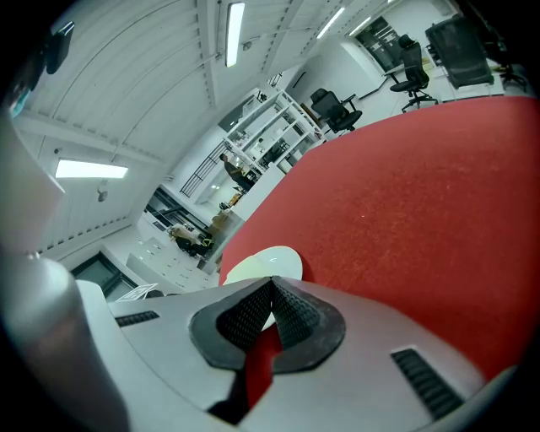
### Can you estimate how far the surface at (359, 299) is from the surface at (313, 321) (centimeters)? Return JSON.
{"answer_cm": 3.2}

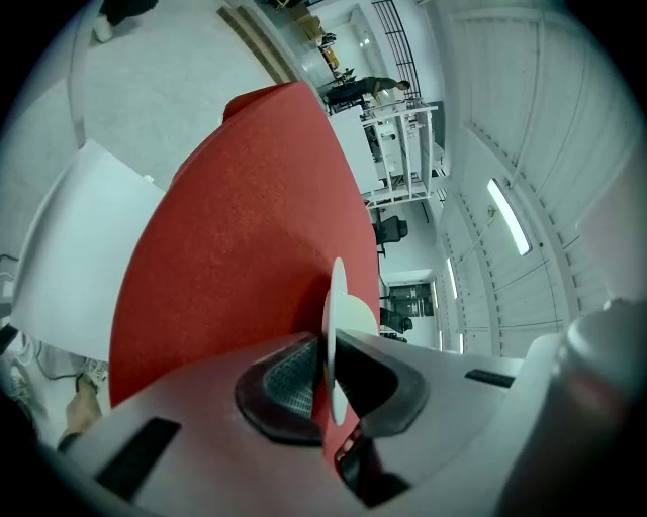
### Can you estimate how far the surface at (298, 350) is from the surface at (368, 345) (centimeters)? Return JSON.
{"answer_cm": 3.8}

